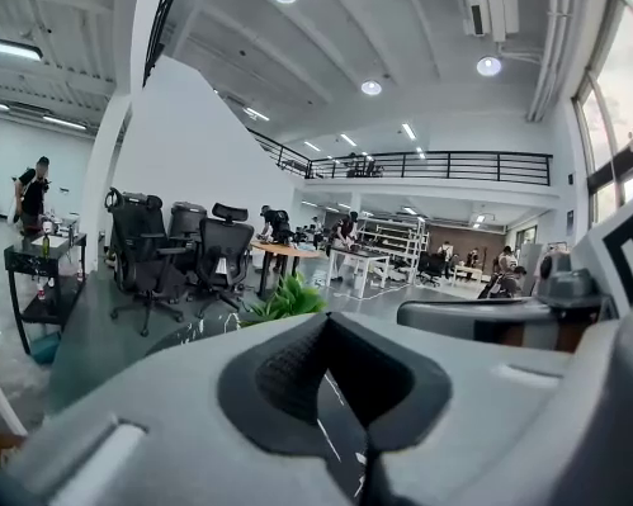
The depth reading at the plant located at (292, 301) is 0.5 metres.
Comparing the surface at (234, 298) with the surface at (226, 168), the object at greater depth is the surface at (226, 168).
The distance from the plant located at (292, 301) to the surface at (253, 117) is 9.3 metres.
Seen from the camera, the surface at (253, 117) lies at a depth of 7.0 metres.
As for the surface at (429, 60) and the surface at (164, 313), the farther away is the surface at (429, 60).
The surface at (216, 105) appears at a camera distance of 2.9 metres.
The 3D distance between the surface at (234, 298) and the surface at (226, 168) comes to 2.6 metres.
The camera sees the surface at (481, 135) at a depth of 3.7 metres.
